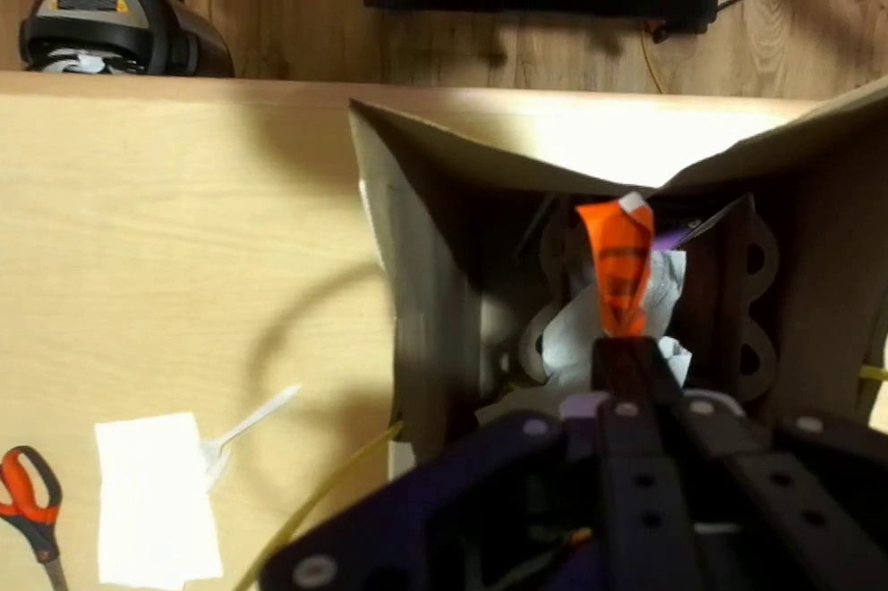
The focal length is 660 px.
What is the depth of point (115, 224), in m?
0.623
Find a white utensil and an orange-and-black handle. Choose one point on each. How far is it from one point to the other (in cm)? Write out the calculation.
White utensil: at (216, 457), depth ≈ 64.0 cm
Orange-and-black handle: at (32, 517), depth ≈ 66.0 cm
Offset across the image ≈ 20.3 cm
Depth offset = 66.0 - 64.0 = 2.0 cm
Total distance = √(offset across the image² + depth offset²) = √(20.3² + 2.0²) = 20.4 cm
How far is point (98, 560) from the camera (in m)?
0.661
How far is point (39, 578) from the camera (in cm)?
66.7
